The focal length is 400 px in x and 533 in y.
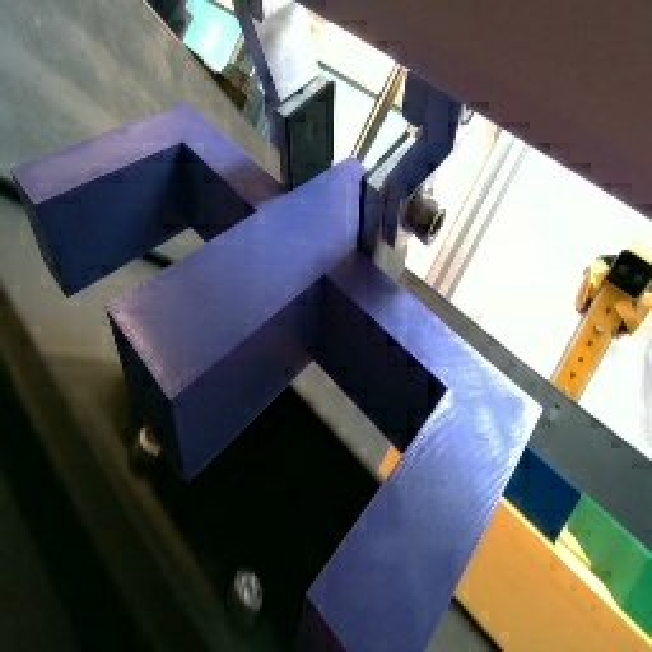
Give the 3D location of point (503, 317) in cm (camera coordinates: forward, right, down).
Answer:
(62.0, 28.8, -1.0)

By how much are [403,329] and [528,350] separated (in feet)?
1.889

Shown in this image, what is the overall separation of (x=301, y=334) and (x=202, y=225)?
0.063 meters

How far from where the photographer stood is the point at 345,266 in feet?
0.395

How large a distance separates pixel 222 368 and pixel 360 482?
57 millimetres

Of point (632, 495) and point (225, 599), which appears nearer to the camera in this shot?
point (225, 599)

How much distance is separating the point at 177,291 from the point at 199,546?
60mm

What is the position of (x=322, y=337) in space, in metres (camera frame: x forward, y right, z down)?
(0.128, 0.001, 0.003)

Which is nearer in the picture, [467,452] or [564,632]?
[467,452]

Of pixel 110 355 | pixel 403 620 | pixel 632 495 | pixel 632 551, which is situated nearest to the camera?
pixel 403 620

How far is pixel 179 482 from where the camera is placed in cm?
13.7

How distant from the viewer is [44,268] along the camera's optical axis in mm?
205

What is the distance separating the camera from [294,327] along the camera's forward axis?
0.381 ft

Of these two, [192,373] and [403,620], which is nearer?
[403,620]

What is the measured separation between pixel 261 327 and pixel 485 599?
0.196 m

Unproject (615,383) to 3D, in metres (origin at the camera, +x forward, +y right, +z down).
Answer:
(0.541, 0.407, 0.060)

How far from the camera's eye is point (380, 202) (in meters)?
0.114

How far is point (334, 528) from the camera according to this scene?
0.130m

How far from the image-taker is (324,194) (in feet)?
0.453

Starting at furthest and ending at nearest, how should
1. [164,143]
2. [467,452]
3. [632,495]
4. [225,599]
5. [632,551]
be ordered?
1. [632,495]
2. [632,551]
3. [164,143]
4. [225,599]
5. [467,452]

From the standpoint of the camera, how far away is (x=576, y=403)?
1.602 feet

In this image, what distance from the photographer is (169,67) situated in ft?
1.350

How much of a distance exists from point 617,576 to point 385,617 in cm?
23.7
